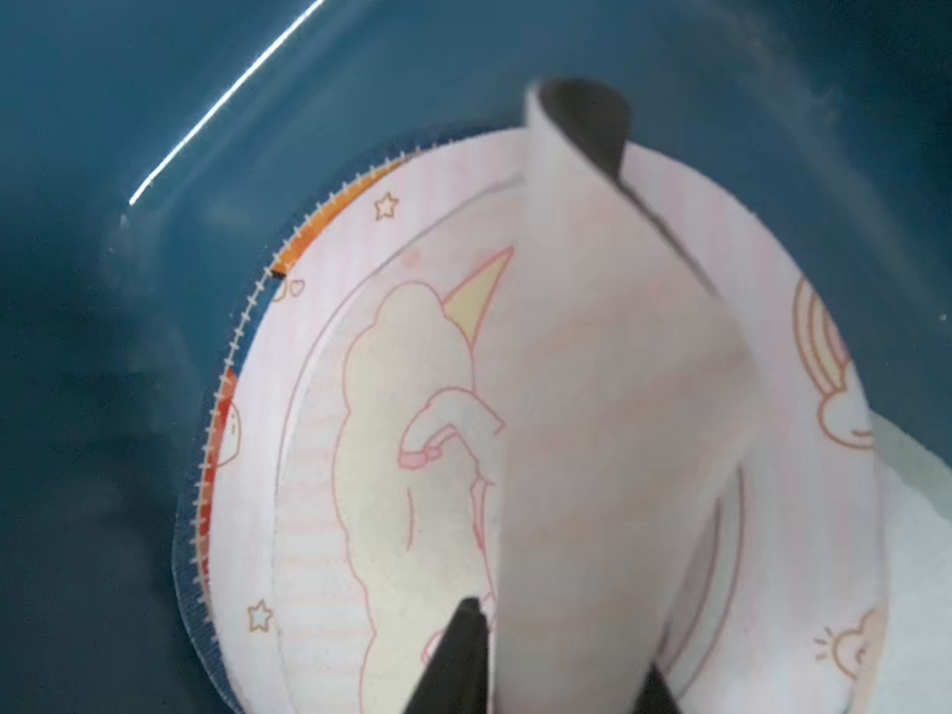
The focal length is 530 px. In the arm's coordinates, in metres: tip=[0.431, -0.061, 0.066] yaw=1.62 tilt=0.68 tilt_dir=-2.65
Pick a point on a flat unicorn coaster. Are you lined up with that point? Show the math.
Flat unicorn coaster: pixel (400, 401)
Where the gripper would land, going straight down: (542, 636)
Error right in the image ≈ -0.048 m
Error up in the image ≈ 0.041 m
Image right, in the arm's axes = (cos(yaw), sin(yaw)) = (cos(1.62), sin(1.62)) = (-0.049, 0.999)
Image up, in the arm's axes = (-sin(yaw), cos(yaw)) = (-0.999, -0.049)
Move = error right × image right + error up × image up = -0.048 × (-0.049, 0.999) + 0.041 × (-0.999, -0.049) = (-0.039, -0.050) m
Goal = tip + move = (0.431, -0.061) + (-0.039, -0.050) = (0.392, -0.111) m
Distance to move = √((-0.039)² + (-0.050)²) = 0.063 m
Lined up (within 0.02 m)? 0.063 ≥ 0.02, so no
